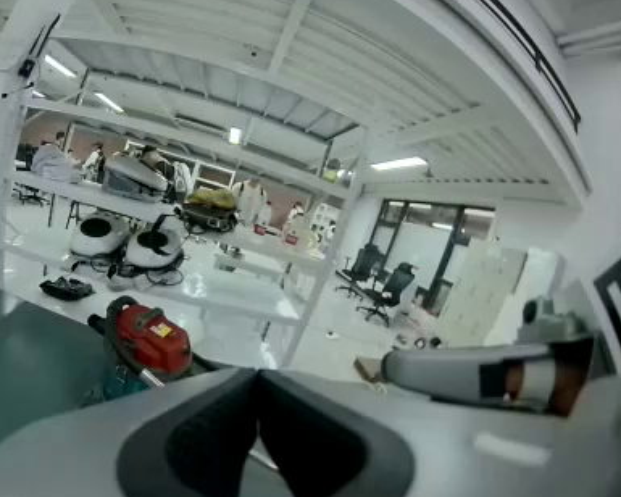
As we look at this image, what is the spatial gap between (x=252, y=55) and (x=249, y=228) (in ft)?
7.798

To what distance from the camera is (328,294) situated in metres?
4.564

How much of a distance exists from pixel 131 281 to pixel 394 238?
17.297 feet

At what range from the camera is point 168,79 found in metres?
1.280

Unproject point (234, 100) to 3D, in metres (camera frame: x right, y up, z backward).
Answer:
(-0.501, 1.075, -1.529)

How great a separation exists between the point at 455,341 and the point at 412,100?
3161mm

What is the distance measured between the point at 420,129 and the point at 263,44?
7.138 feet

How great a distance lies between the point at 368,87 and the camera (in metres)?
2.559

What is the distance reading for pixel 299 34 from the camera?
6.117ft

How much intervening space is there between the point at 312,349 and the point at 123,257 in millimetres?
2006

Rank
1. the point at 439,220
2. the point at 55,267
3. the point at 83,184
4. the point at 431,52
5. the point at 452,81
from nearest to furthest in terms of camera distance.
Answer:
1. the point at 55,267
2. the point at 83,184
3. the point at 431,52
4. the point at 452,81
5. the point at 439,220

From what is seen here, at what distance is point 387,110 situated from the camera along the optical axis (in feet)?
9.725

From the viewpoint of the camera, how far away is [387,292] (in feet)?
14.741

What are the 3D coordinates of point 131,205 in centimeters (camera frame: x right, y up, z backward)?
(-87.3, 22.0, -97.9)

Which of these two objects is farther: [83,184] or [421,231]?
[421,231]

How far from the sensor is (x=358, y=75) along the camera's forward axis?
2.355 metres

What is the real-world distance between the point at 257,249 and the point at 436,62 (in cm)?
225.4

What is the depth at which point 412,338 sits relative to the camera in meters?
3.877

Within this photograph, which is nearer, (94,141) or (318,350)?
(318,350)

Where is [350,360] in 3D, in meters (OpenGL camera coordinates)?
(0.469, -1.203, -2.549)

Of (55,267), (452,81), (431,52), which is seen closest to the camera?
(55,267)

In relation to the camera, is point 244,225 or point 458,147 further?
point 458,147

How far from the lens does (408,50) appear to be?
179.1 centimetres
